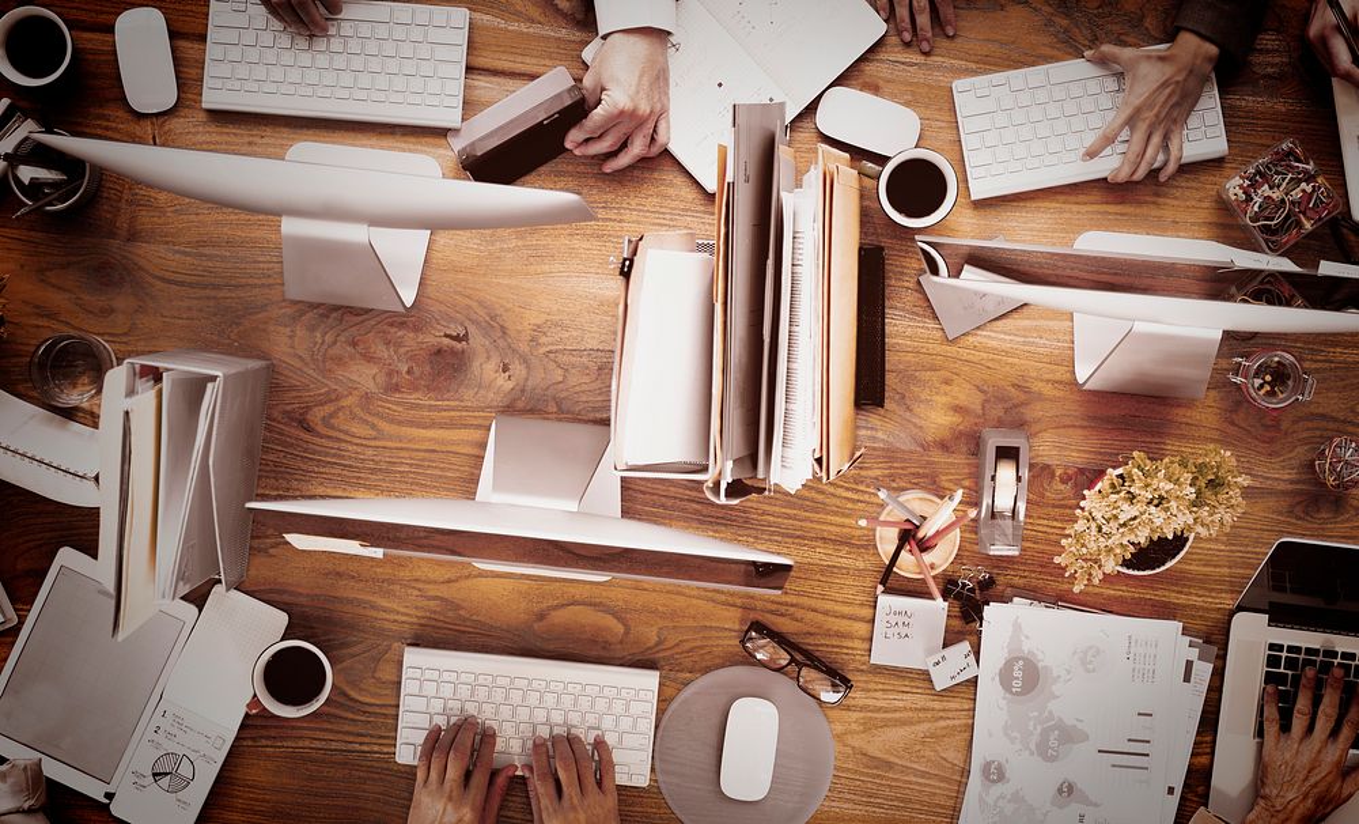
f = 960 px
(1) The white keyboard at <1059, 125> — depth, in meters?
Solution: Approx. 1.05 meters.
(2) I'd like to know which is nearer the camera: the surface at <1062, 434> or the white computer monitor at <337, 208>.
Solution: The white computer monitor at <337, 208>.
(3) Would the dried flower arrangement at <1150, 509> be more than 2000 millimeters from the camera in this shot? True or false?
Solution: False.
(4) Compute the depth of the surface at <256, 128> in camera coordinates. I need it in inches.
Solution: Approx. 42 inches.
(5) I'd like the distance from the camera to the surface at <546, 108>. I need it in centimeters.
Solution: Approx. 102 centimeters.
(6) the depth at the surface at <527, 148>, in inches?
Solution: Approx. 41 inches.
